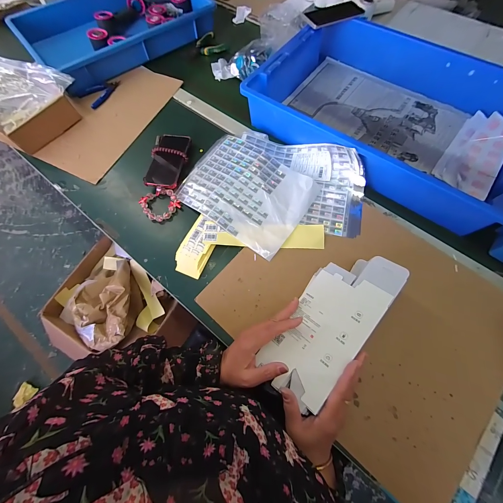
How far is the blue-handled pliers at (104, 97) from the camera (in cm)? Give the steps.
Edge pixels: (90, 105), (119, 81)
Actual span parallel to the image plane ≈ 11.1 cm
Apparent span = sqrt((119 - 90)^2 + (105 - 81)^2) = 38 px
Focal length ≈ 240 px
Depth = focal length * actual span / apparent span = 240 * 11.1 / 38 = 70.1 cm
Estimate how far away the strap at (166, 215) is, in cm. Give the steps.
Edge pixels: (144, 213), (174, 193)
Actual span parallel to the image plane ≈ 8.5 cm
Apparent span = sqrt((174 - 144)^2 + (213 - 193)^2) = 36 px
Depth = focal length * actual span / apparent span = 240 * 8.5 / 36 = 56.7 cm
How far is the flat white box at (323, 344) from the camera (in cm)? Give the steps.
Edge pixels: (399, 265), (301, 412)
Actual span parallel to the image plane ≈ 29.5 cm
Apparent span = sqrt((399 - 301)^2 + (412 - 265)^2) = 177 px
Depth = focal length * actual span / apparent span = 240 * 29.5 / 177 = 40.0 cm
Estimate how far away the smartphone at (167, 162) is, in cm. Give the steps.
Edge pixels: (176, 135), (161, 187)
Actual span parallel to the image plane ≈ 13.3 cm
Apparent span = sqrt((176 - 161)^2 + (187 - 135)^2) = 54 px
Depth = focal length * actual span / apparent span = 240 * 13.3 / 54 = 59.1 cm
